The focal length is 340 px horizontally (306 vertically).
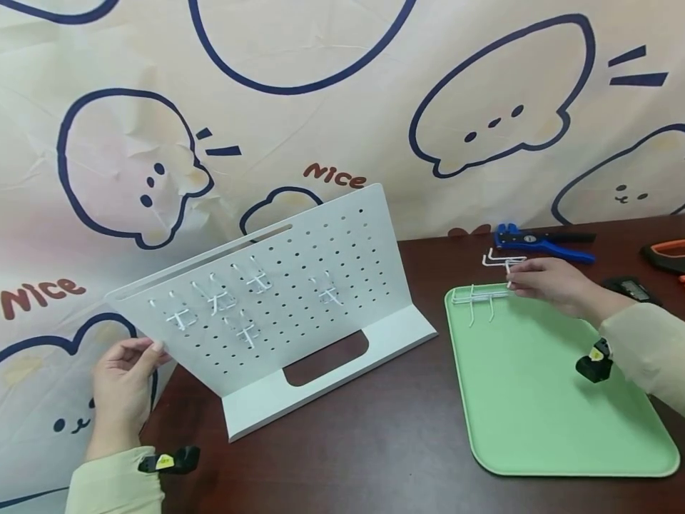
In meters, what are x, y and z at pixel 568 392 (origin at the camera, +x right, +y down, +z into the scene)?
(0.295, 0.197, 0.430)

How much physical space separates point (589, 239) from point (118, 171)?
31.41 inches

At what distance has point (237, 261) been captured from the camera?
0.427 metres

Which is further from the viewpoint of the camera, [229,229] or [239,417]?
[229,229]

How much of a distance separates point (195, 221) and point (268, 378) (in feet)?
1.175

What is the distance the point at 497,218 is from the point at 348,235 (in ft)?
1.232

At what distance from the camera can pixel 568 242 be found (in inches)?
24.27

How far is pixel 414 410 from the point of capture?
46.6 cm

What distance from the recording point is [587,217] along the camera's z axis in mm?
649

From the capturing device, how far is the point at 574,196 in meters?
0.619

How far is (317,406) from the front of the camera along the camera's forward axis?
19.84 inches

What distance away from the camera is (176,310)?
1.404ft

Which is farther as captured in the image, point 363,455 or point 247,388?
point 247,388

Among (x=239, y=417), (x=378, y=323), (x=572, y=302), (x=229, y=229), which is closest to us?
(x=572, y=302)

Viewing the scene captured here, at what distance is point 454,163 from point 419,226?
16.0cm

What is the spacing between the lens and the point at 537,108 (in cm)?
50.6

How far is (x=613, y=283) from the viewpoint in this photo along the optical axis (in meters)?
0.535

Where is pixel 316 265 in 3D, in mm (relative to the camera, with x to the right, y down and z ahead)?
(-36, 13, 477)

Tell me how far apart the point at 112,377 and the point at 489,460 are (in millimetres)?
450

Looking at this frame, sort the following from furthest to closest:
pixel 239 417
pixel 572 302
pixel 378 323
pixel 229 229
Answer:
1. pixel 229 229
2. pixel 378 323
3. pixel 239 417
4. pixel 572 302

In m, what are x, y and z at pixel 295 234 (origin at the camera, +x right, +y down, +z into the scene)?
(-0.060, -0.033, 0.440)

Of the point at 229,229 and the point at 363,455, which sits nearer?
the point at 363,455

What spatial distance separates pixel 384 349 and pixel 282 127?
411mm
